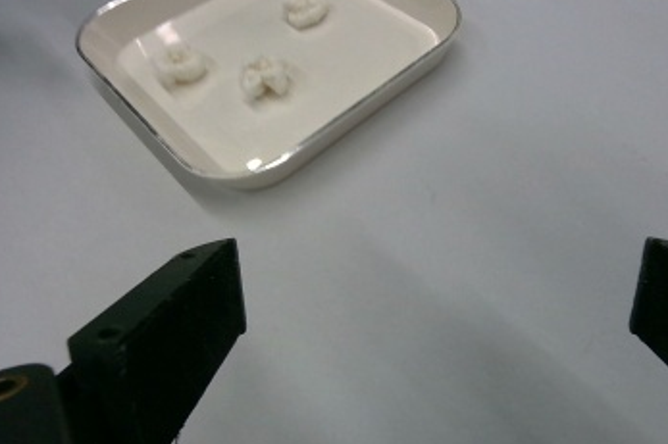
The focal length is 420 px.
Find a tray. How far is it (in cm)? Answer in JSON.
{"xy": [241, 141], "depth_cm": 18.6}
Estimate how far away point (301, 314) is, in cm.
14.7
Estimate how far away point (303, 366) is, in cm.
13.7
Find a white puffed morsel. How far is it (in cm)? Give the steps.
Position in the image: (264, 75)
Opposite edges: (242, 80), (288, 73)
Size in the image = √((288 − 242)² + (80 − 73)²) = 47 px
True size ≈ 2.1 cm
Depth = focal length × true size / size in the image = 420 × 2.1 / 47 = 18.8 cm
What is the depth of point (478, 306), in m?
0.146
